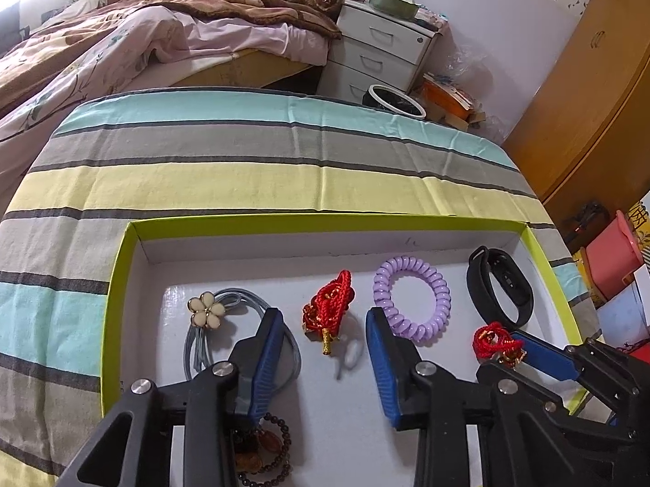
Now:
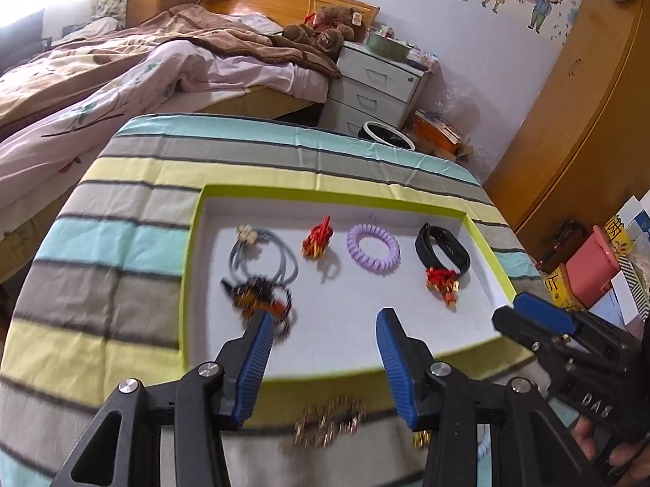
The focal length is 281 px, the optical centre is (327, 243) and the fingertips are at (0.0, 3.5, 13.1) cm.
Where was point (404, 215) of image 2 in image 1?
[453, 235]
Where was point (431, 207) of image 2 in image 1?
[486, 221]
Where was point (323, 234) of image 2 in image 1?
[340, 307]
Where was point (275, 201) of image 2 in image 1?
[256, 235]
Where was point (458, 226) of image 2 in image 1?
[515, 241]
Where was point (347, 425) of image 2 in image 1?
out of view
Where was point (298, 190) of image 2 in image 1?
[292, 213]
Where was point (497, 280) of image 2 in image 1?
[558, 314]
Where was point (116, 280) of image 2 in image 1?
[40, 388]
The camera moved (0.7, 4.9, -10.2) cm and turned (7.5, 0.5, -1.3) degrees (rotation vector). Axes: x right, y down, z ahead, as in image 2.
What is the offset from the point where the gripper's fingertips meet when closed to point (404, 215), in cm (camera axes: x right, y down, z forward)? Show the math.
Same point in image 1: (453, 235)
Lens distortion: small
Corrected for the turn = (453, 235) rotated by (-7.5, -0.5, 1.3) degrees = (450, 275)
Disparity in y = 275 - 215 = 60 px
Pixels from centre = 275 - 243 = 32 px
Depth = (focal length * move down - pixels from centre * move ahead) / disparity = (281 * 4.9 - 32 * (-10.2)) / 60 = (1376.9 - (-326.4)) / 60 = 1703.3 / 60 = 28.4 cm
Right of the camera ~ 8.2 cm
Down from the camera ~ -2.9 cm
From the fingertips = (right, down, depth) - fingertips = (8.2, -2.9, 28.4) - (0.0, 3.5, 13.1) = (8.2, -6.4, 15.3) cm
Between the fingers? no
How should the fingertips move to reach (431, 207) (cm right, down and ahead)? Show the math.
Same point in image 1: (486, 221)
Lens distortion: too large to triangulate
Depth ~ 28.5 cm
Right of the camera ~ 11.2 cm
Down from the camera ~ -3.8 cm
From the fingertips = (right, down, depth) - fingertips = (11.2, -3.8, 28.5) - (0.0, 3.5, 13.1) = (11.2, -7.3, 15.4) cm
Between the fingers? no
